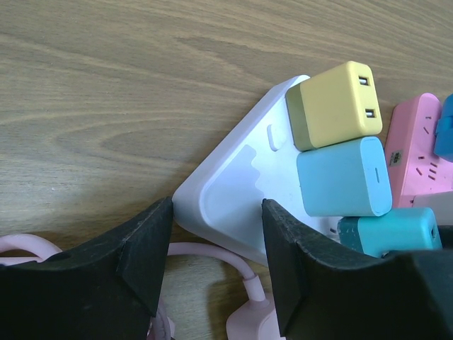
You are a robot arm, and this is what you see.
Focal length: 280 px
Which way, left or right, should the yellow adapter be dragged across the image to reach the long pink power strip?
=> right
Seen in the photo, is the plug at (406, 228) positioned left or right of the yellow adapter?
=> right
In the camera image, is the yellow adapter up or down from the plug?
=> up
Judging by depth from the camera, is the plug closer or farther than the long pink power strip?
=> closer
